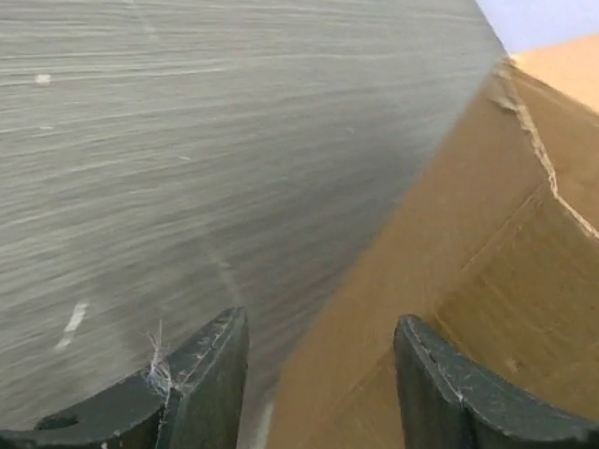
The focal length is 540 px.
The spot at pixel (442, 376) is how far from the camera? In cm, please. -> 9.4 cm
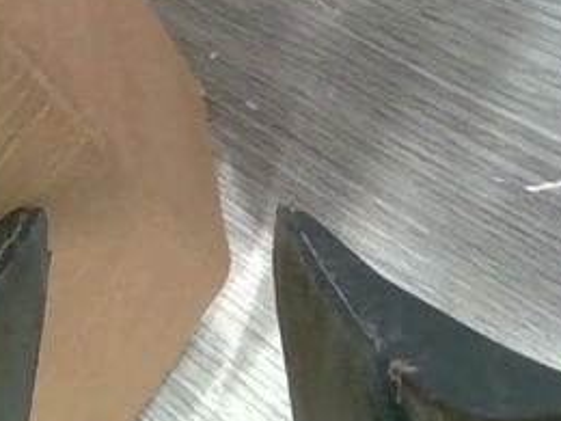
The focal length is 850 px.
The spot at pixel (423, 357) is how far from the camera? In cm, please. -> 8.5 cm
